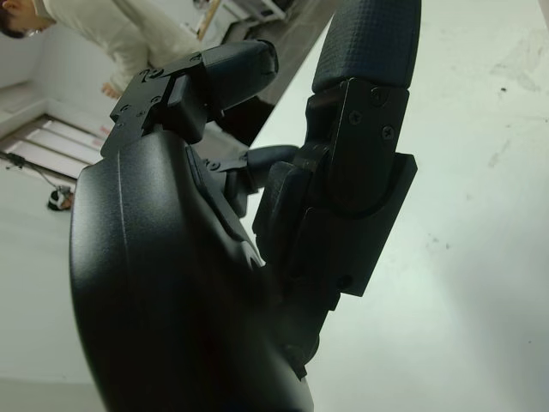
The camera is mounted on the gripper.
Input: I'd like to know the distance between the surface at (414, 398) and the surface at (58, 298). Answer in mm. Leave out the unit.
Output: 1713
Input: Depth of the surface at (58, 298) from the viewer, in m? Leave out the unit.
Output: 1.323
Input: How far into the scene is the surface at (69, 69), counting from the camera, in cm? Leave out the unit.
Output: 239.4
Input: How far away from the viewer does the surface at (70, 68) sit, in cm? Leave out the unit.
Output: 238.4
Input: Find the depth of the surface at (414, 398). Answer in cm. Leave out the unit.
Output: 15.3
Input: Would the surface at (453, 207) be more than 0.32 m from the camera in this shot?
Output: no
